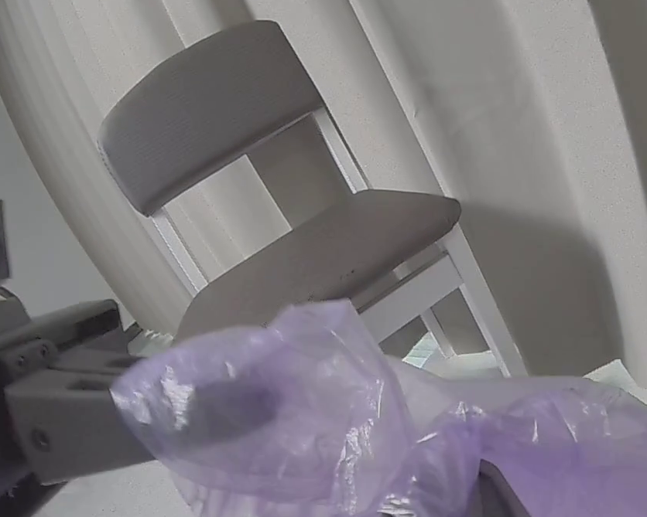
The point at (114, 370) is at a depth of 0.11 m.
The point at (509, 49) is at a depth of 0.40 m.
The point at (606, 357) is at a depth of 0.54 m.
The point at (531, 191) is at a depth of 0.46 m.
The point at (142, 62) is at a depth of 0.85 m.
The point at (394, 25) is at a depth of 0.42 m.
